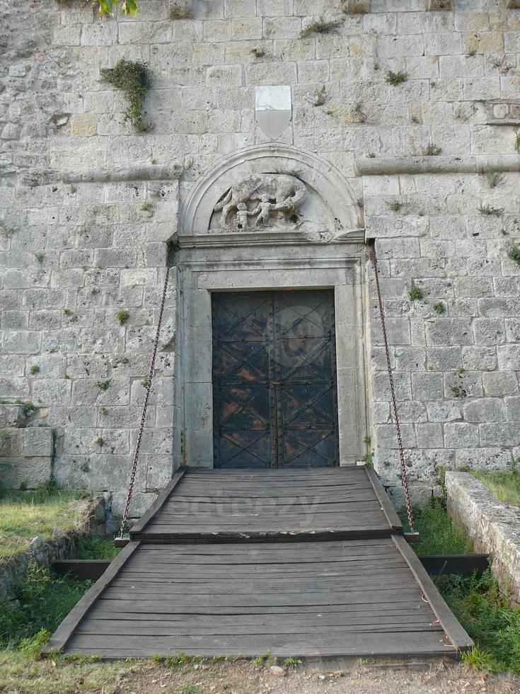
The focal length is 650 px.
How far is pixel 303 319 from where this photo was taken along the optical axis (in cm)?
707

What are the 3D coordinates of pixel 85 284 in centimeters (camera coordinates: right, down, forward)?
(-182, -65, 676)

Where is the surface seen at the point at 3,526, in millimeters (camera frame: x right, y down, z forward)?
(-1907, 1335, 4816)

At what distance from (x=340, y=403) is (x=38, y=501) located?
311 cm

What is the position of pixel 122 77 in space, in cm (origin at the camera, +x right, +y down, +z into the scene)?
(-150, -294, 706)

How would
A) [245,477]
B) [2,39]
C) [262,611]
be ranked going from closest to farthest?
[262,611] → [245,477] → [2,39]

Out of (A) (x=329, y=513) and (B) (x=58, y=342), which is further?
(B) (x=58, y=342)

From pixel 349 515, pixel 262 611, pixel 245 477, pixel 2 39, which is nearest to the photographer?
pixel 262 611

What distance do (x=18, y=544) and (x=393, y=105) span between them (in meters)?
5.68

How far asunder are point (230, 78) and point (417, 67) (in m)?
2.06

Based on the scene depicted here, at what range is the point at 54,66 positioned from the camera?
7.23 meters

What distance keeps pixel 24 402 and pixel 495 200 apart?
5305 mm

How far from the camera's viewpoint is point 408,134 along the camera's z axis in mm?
6984

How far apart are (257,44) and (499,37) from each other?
2.67 meters

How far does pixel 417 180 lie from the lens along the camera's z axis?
6.86m

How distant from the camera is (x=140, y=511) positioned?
627cm

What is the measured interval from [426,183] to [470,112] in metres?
0.96

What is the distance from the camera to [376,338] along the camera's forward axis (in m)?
6.50

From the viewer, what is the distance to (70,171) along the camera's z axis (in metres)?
7.00

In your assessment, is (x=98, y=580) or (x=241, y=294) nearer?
(x=98, y=580)

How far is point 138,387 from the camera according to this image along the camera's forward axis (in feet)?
21.4

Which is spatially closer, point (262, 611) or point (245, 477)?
point (262, 611)

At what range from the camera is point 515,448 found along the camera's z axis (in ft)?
20.7
